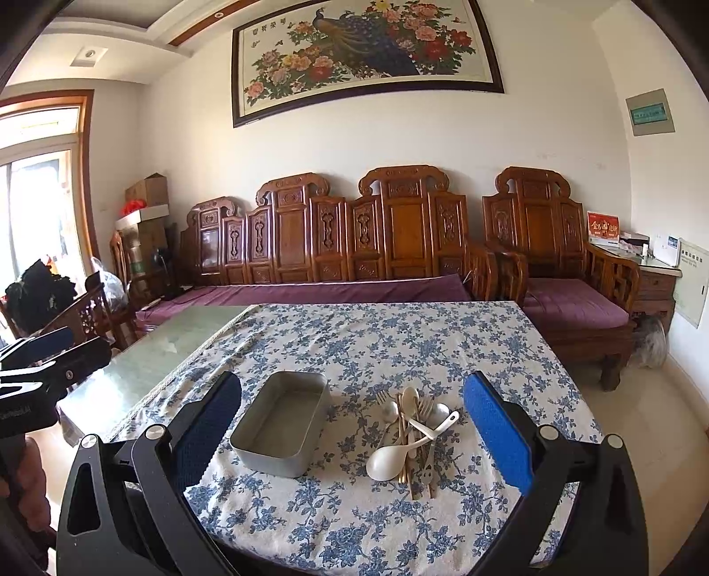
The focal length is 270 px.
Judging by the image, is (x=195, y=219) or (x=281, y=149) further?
(x=195, y=219)

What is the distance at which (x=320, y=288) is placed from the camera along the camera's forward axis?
1520 mm

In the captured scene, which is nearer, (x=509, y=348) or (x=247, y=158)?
(x=509, y=348)

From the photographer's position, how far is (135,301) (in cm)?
149.0

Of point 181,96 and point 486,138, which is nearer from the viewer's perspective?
point 486,138

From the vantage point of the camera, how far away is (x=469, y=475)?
30.8 centimetres

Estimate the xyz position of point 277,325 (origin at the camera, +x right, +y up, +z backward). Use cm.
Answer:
(-24.4, -8.5, -85.7)

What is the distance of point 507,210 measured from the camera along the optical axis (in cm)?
132.4

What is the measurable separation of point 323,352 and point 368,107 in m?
1.467

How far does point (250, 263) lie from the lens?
1764 millimetres

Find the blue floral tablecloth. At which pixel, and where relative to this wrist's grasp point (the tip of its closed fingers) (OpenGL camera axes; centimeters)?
(399, 346), offset (11.5, -8.2, -54.3)

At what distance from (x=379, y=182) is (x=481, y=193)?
609mm

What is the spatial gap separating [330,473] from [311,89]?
74.96 inches

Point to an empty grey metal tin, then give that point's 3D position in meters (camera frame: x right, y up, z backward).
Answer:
[281,432], at (-0.128, -0.238, -0.435)

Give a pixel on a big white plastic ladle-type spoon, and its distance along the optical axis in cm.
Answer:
(390, 461), 33.6 cm

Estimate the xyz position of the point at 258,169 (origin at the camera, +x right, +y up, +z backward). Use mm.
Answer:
(-646, 885, -1643)

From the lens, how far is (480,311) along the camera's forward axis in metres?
0.797

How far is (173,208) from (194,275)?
658 millimetres

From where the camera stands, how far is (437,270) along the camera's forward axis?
4.853ft

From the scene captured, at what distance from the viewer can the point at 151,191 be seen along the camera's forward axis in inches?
66.09
